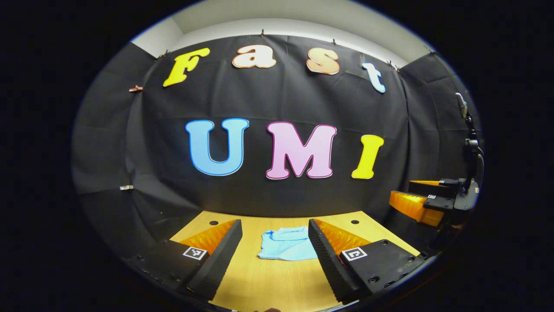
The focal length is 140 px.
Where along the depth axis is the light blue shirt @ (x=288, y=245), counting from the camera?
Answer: The light blue shirt @ (x=288, y=245) is at a depth of 529 mm.
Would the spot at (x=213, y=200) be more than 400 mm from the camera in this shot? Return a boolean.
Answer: true
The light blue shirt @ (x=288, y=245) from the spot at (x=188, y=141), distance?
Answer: A string stretched from the light blue shirt @ (x=288, y=245) to the spot at (x=188, y=141) would measure 754 mm.
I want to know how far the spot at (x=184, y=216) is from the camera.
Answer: The distance from the camera to the spot at (x=184, y=216) is 689 mm.
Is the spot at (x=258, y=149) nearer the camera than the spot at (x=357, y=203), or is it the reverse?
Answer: In this photo, of the spot at (x=258, y=149) and the spot at (x=357, y=203), the one closer to the camera is the spot at (x=258, y=149).
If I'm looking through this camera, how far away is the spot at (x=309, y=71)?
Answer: The spot at (x=309, y=71) sits 623 mm from the camera.
